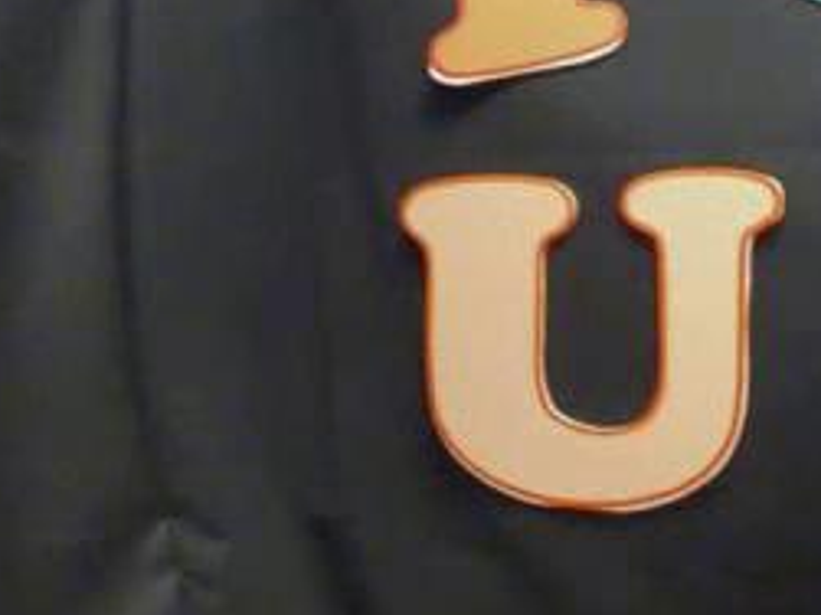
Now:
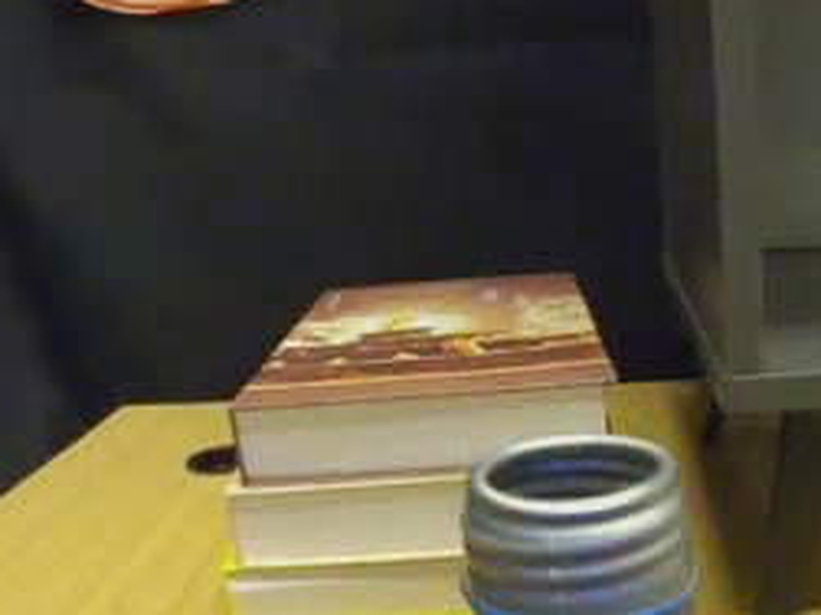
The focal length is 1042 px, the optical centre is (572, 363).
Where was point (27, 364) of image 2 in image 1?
out of view
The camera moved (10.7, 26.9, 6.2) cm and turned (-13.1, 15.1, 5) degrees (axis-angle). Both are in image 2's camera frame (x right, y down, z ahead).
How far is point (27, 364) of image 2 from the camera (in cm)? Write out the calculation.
Match in image 1: out of view, so can't triangulate
Depth: about 85.5 cm
